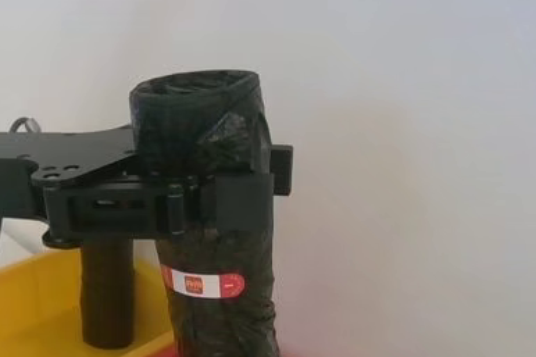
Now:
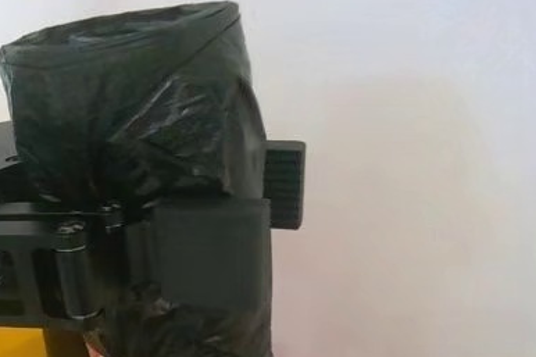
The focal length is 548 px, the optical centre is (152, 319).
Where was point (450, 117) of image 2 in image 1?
[392, 130]
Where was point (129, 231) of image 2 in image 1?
[202, 189]
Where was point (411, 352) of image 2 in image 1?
[371, 302]
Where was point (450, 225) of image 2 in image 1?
[394, 206]
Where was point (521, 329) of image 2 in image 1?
[442, 279]
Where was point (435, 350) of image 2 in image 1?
[387, 299]
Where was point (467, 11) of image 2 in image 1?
[400, 61]
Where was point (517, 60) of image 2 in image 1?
[431, 94]
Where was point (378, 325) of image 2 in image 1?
[347, 283]
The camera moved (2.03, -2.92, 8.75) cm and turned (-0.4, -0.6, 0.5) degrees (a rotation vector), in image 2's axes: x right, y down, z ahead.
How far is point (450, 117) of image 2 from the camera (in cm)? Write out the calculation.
Same point in image 1: (392, 130)
Lens distortion: small
Corrected for the turn = (392, 130) rotated by (0.4, 0.6, -0.5) degrees = (398, 123)
Disparity in x = 398 − 450 = -52 px
Pixels from centre = 398 − 152 = 246 px
Depth = (focal length × move right − pixels from centre × move ahead) ÷ disparity = (548 × 2.03 − 246 × 8.75) ÷ (-52) = (1112.44 − 2152.5) ÷ (-52) = -1040.06 ÷ (-52) = 20.0 cm
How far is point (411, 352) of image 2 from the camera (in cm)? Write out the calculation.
Same point in image 1: (371, 302)
Lens distortion: small
Corrected for the turn = (371, 302) rotated by (0.4, 0.6, -0.5) degrees = (378, 296)
Disparity in y = 296 − 352 = -56 px
Pixels from centre = 296 − 319 = -23 px
Depth = (focal length × move down − pixels from centre × move ahead) ÷ disparity = (548 × (-2.92) − (-23) × 8.75) ÷ (-56) = (-1600.16 − (-201.25)) ÷ (-56) = -1398.91 ÷ (-56) = 25.0 cm
